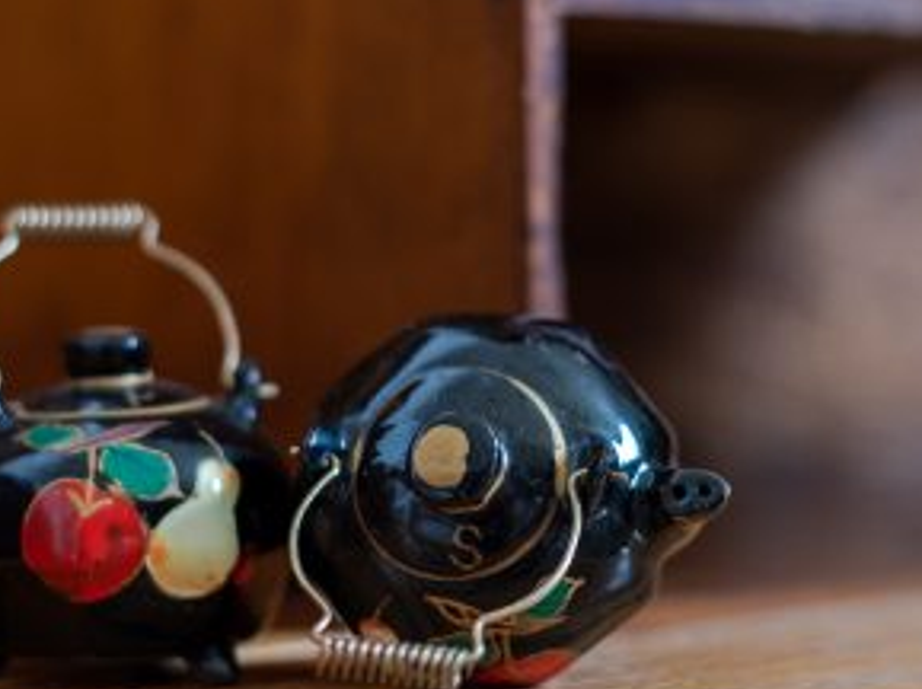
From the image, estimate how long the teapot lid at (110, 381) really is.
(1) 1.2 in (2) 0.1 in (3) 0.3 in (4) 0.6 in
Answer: 1
